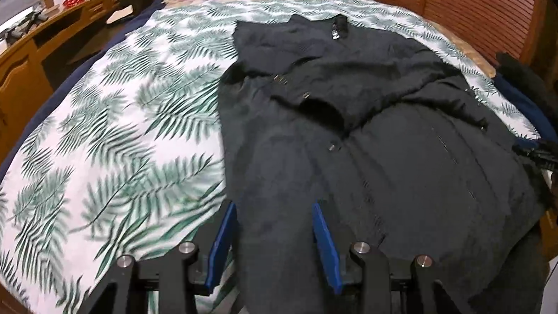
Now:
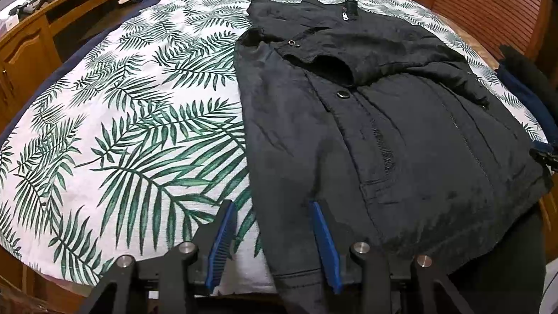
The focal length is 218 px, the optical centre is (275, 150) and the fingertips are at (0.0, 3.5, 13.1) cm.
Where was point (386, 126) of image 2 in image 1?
[379, 184]
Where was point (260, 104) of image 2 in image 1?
[244, 164]
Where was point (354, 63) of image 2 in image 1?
[345, 106]
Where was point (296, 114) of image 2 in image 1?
[282, 179]
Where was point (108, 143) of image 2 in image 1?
[95, 209]
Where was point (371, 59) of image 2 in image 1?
[363, 96]
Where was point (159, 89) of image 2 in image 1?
[142, 141]
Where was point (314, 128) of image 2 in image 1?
[301, 198]
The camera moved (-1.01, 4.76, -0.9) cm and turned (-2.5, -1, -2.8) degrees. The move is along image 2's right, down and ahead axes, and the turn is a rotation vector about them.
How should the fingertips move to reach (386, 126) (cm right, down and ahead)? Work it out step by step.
Match in image 1: (379, 184)
Lens distortion: too large to triangulate
Depth ≈ 17.7 cm
Right of the camera ≈ 9.9 cm
Down from the camera ≈ -2.2 cm
Offset = (right, down, depth) - fingertips = (9.9, -2.2, 17.7) - (0.0, 3.5, 13.1) = (9.9, -5.7, 4.6) cm
Between the fingers? no
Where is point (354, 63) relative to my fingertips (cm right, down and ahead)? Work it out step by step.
Match in image 1: (345, 106)
Lens distortion: too large to triangulate
Depth ≈ 22.9 cm
Right of the camera ≈ 9.3 cm
Down from the camera ≈ -10.1 cm
Offset = (right, down, depth) - fingertips = (9.3, -10.1, 22.9) - (0.0, 3.5, 13.1) = (9.3, -13.6, 9.8) cm
Between the fingers? no
